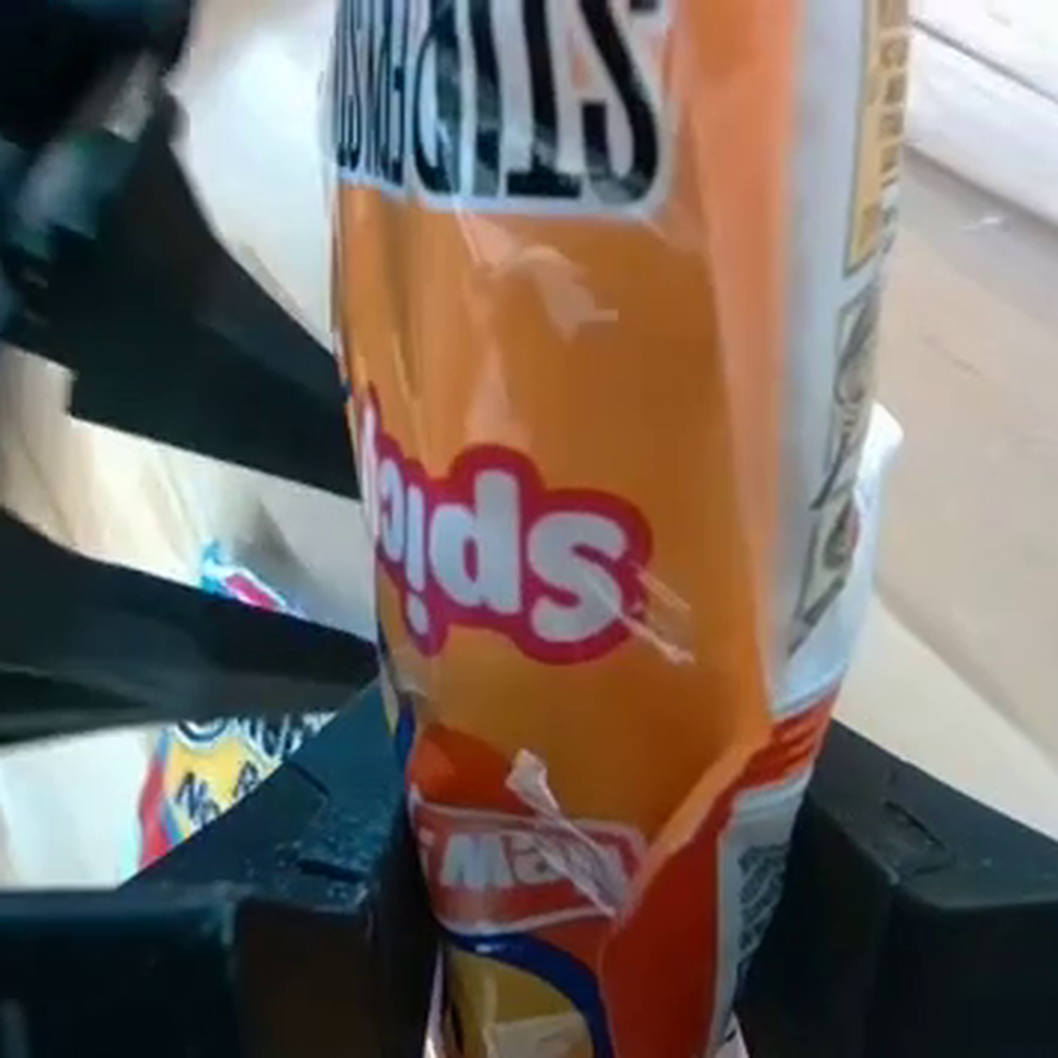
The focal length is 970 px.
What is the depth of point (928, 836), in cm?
6.5
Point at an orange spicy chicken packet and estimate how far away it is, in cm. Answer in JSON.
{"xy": [613, 158], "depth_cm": 5.1}
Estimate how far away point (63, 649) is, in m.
0.119
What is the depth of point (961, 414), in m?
0.138
